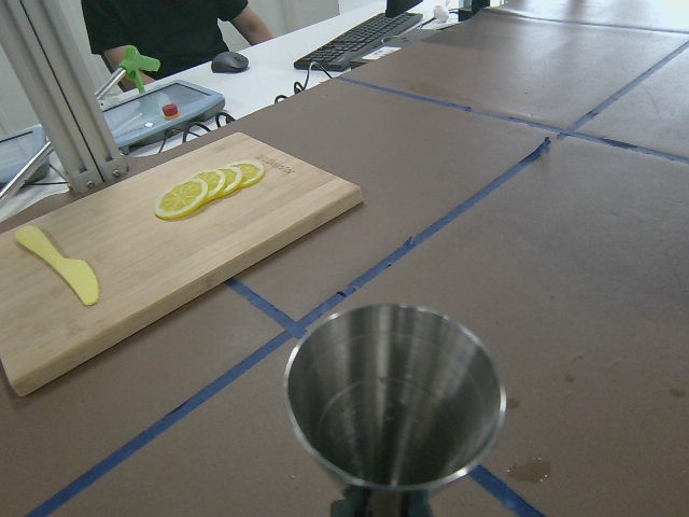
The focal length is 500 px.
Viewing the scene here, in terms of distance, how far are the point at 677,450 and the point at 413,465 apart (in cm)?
18.9

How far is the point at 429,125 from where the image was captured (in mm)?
624

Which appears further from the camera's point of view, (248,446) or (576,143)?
(576,143)

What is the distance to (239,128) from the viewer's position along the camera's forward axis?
2.283ft

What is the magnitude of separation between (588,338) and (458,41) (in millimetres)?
707

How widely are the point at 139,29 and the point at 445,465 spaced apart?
176.5cm

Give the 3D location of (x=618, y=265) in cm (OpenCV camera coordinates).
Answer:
(20.9, 0.3, 38.3)

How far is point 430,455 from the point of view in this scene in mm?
156

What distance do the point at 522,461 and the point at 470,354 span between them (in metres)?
0.176

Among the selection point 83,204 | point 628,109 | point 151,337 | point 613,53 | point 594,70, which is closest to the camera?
point 151,337

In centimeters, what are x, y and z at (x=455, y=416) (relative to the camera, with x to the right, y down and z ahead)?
(3.1, 4.4, 14.2)

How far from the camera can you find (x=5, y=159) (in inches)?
35.79

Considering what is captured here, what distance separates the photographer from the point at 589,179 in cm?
48.3

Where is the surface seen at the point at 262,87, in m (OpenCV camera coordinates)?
(-0.188, -0.393, 1.133)

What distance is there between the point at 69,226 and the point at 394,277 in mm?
338

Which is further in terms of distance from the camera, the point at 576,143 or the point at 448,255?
the point at 576,143

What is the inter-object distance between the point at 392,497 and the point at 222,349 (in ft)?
0.933

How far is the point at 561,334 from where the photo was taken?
33.8 cm

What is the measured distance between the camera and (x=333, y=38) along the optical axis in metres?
1.373

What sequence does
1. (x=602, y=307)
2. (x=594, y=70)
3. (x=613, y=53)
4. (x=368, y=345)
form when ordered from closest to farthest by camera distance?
(x=368, y=345) → (x=602, y=307) → (x=594, y=70) → (x=613, y=53)

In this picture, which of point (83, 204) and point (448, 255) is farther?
point (83, 204)

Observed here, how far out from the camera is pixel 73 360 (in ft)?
1.208

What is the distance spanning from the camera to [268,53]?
1.350 m
